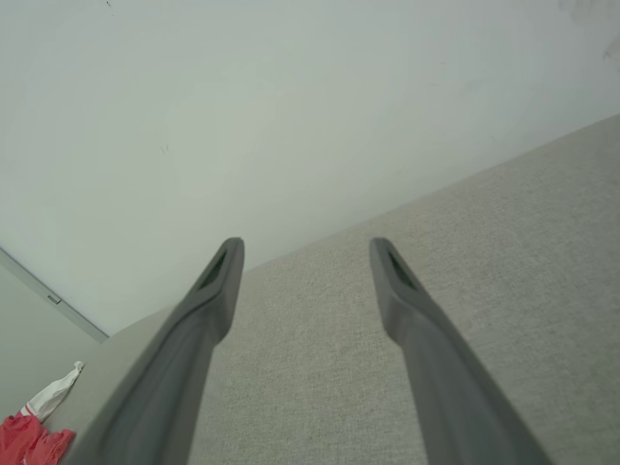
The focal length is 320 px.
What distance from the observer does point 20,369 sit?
79.7 centimetres

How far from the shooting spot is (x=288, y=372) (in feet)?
0.955

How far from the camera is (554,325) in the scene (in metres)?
0.205

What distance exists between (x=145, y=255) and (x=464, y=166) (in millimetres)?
749

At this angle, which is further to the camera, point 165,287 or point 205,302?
point 165,287

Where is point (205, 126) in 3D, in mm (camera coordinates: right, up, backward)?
(-200, 205, -596)

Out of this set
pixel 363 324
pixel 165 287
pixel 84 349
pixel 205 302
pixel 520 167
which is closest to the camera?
pixel 205 302

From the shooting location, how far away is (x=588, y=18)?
1.442 feet

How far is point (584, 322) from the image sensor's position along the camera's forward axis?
19.6 cm

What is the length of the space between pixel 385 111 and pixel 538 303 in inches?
16.33

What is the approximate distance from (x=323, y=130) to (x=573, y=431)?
516 millimetres

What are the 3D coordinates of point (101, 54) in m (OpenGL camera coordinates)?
(-0.382, 0.326, -0.549)

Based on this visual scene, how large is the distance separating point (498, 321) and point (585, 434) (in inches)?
3.18

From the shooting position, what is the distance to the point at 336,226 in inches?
26.29

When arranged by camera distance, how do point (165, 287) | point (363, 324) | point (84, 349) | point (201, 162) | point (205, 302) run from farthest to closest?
point (84, 349)
point (165, 287)
point (201, 162)
point (363, 324)
point (205, 302)

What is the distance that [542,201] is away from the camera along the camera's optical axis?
0.300 meters

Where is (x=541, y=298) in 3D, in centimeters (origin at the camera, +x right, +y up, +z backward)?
(16.4, -4.7, -22.3)

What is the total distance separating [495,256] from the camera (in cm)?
27.4

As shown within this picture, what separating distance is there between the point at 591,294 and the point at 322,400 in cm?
20.5

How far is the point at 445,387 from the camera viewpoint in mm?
62

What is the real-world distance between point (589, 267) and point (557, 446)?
129 millimetres

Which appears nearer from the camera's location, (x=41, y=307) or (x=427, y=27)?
(x=427, y=27)

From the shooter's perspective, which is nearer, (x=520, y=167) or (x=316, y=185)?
(x=520, y=167)
